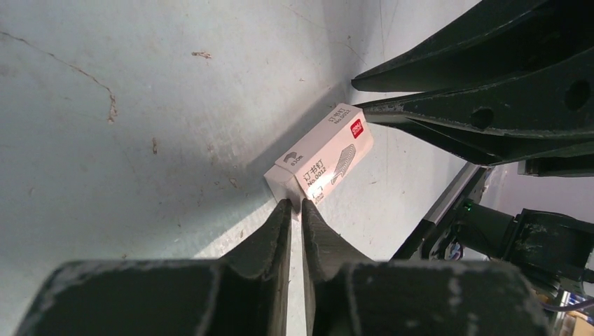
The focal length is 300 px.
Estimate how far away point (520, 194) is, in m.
0.660
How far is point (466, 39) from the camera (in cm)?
11.7
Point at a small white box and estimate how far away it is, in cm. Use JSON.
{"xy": [306, 173], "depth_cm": 14.5}
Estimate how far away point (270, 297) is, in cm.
6.1
